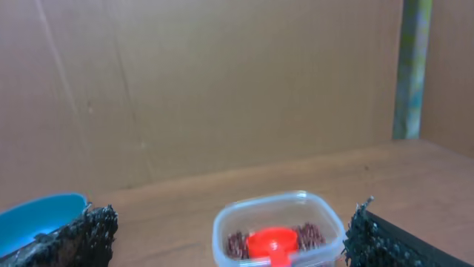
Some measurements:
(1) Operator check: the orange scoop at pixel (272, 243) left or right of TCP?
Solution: The side of the gripper that the orange scoop at pixel (272, 243) is on is the right.
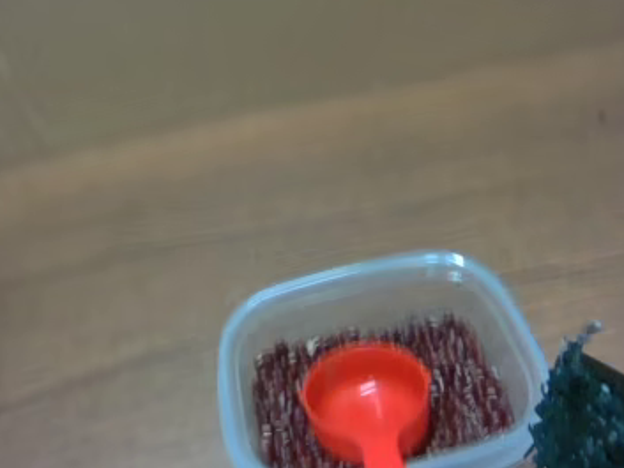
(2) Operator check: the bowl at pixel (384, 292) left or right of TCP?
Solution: The side of the gripper that the bowl at pixel (384, 292) is on is the right.
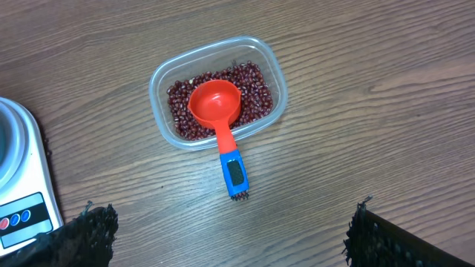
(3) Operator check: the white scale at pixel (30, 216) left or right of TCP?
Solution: The side of the gripper that the white scale at pixel (30, 216) is on is the left.
